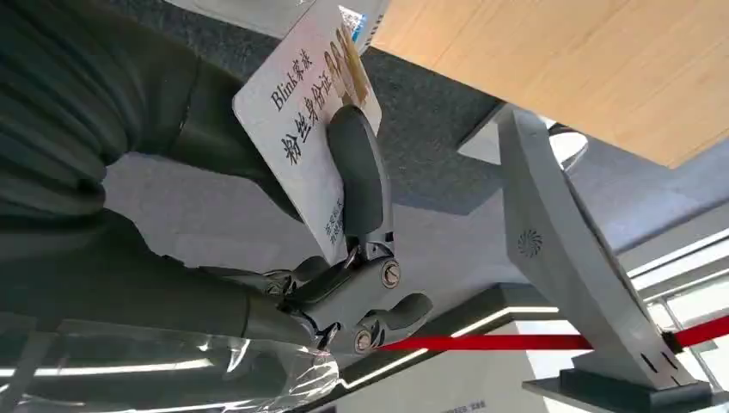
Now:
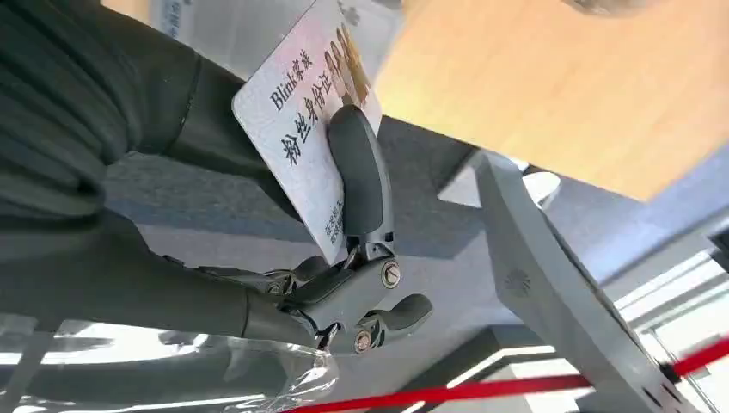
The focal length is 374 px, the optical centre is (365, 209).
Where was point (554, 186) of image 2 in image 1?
[580, 146]
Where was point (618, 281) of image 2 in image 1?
[638, 248]
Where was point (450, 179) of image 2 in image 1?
[471, 133]
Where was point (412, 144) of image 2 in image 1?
[434, 94]
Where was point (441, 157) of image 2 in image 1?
[464, 110]
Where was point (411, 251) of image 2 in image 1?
[424, 205]
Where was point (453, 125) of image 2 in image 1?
[466, 72]
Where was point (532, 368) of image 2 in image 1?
[536, 326]
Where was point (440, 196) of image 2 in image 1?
[460, 150]
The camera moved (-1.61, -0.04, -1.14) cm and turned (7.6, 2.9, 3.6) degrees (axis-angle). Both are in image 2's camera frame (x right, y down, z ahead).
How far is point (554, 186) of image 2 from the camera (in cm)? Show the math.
Same point in image 1: (580, 146)
Lens distortion: small
Corrected for the turn = (580, 146) rotated by (-7.6, -2.9, -3.6) degrees = (550, 185)
Parallax in x = 550 - 554 = -4 px, too small to triangulate
Estimated depth ~ 180.5 cm
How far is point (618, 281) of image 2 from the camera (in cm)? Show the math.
Same point in image 1: (638, 248)
Lens distortion: small
Corrected for the turn = (638, 248) rotated by (-7.6, -2.9, -3.6) degrees = (618, 280)
Parallax in y = 280 - 281 = -1 px, too small to triangulate
Estimated depth ~ 305.3 cm
